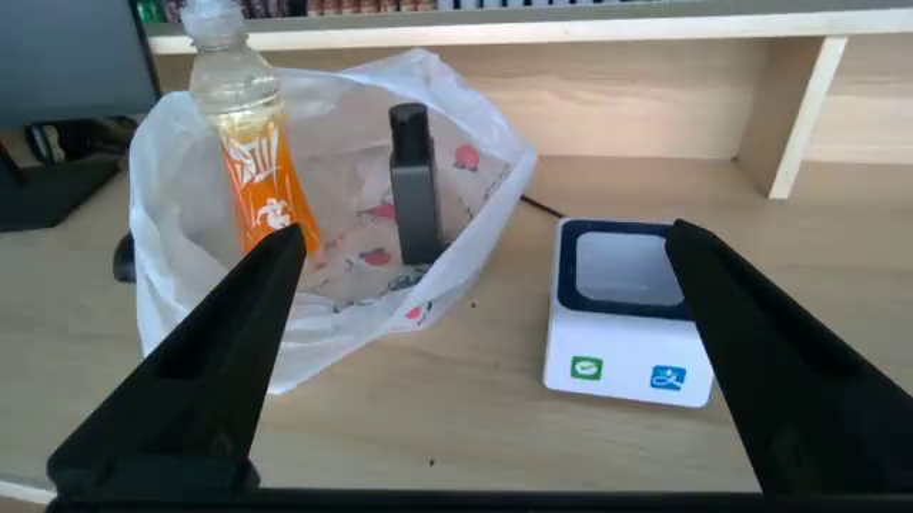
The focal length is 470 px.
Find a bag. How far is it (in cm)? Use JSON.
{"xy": [186, 157], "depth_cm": 39.2}
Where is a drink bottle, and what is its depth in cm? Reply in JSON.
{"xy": [256, 157], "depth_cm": 36.2}
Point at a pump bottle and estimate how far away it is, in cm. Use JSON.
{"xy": [414, 193], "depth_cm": 39.6}
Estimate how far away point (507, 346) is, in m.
0.350
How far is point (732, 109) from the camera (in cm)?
55.3
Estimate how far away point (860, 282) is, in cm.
39.0
